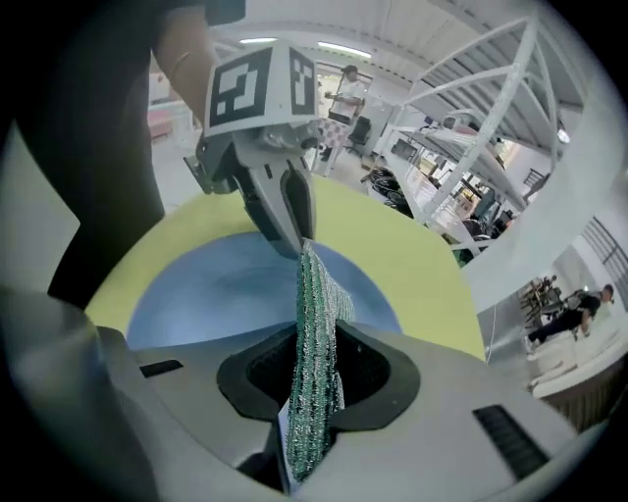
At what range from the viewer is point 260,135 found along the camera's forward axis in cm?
9.1

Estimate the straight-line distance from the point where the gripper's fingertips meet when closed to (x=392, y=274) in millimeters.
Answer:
198

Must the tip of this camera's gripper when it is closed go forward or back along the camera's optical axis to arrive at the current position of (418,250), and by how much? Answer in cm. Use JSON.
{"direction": "forward", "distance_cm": 20.9}

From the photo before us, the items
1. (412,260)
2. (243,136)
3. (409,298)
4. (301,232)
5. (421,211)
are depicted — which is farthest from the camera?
(421,211)

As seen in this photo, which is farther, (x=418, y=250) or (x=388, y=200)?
(x=388, y=200)

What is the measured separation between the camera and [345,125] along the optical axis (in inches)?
59.90

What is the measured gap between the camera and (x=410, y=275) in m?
0.258

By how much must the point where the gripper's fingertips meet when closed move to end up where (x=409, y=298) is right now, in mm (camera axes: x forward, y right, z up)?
(116, 160, -30)

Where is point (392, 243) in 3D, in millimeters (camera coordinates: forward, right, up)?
(303, 160, 13)

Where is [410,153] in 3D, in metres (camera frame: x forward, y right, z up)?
(3.949, 3.025, 3.192)

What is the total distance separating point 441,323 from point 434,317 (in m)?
0.019

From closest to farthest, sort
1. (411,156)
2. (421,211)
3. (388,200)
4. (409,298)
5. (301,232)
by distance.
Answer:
(301,232) < (409,298) < (421,211) < (388,200) < (411,156)

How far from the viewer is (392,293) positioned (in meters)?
0.221

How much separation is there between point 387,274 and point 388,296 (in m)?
0.044

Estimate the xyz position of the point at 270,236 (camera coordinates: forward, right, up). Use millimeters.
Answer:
(139, -47, 12)

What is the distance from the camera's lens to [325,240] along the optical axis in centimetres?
25.6

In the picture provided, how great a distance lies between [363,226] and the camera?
30.8 centimetres

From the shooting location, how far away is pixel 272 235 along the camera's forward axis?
137 millimetres

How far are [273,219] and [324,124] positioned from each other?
2152 mm

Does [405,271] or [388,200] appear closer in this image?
[405,271]

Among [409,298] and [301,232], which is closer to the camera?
[301,232]

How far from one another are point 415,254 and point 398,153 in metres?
5.413

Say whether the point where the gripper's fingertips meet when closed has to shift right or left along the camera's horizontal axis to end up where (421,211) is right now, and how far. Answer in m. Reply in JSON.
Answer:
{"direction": "right", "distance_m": 0.496}

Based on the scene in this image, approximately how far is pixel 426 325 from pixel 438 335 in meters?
0.031

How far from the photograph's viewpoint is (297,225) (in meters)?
0.165

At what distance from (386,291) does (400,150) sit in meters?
5.556

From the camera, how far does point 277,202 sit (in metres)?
0.123
